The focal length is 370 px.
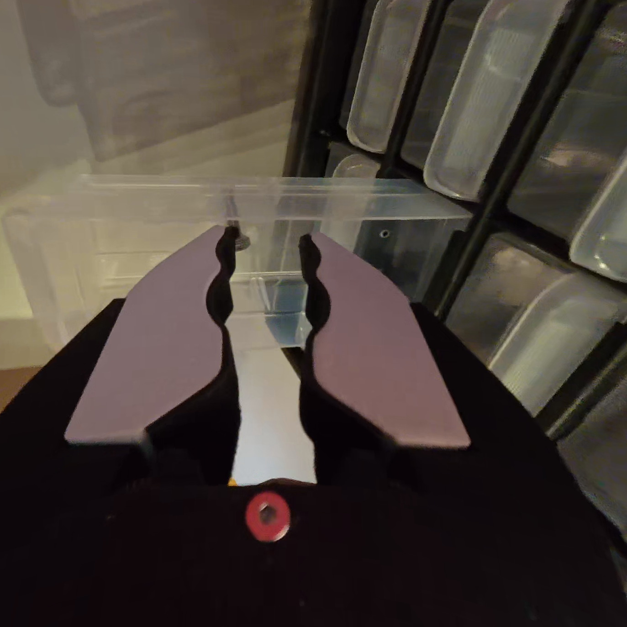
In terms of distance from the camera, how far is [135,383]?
70mm

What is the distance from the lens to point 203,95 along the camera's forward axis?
15.0 centimetres

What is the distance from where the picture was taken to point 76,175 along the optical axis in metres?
0.143

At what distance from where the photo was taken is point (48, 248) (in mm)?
106

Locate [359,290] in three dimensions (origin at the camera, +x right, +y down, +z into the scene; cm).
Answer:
(1.1, -0.7, 9.9)

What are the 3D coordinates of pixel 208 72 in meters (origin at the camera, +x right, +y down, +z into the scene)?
(-0.047, -0.108, 0.145)

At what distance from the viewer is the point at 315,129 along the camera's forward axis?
0.170 metres

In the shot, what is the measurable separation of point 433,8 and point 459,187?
0.201ft

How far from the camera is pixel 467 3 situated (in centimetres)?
10.8

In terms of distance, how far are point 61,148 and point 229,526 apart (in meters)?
0.159

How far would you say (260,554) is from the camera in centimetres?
5.0

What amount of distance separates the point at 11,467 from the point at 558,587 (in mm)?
78

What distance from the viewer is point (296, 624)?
46mm

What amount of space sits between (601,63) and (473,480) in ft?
0.325

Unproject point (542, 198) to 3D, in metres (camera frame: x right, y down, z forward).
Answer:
(0.062, -0.033, 0.108)

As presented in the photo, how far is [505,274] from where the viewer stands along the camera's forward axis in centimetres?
12.2

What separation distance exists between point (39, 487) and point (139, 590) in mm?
24
